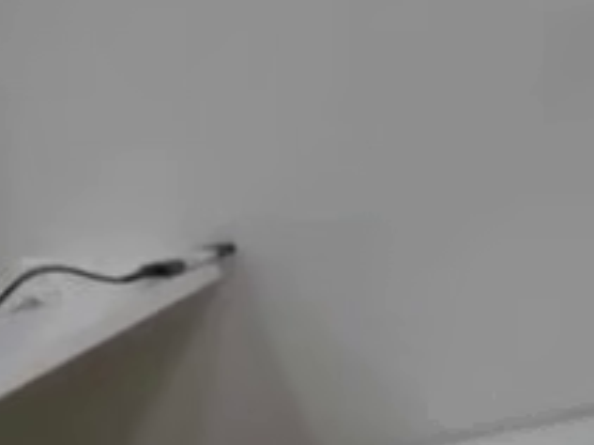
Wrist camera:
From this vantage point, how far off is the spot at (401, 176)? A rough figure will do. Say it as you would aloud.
thirty-two inches
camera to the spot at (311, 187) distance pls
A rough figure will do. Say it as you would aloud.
thirty-three inches
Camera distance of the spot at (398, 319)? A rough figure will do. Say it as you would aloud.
thirty-two inches
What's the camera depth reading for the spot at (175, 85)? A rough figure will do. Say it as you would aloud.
thirty-four inches
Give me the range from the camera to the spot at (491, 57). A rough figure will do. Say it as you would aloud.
thirty inches
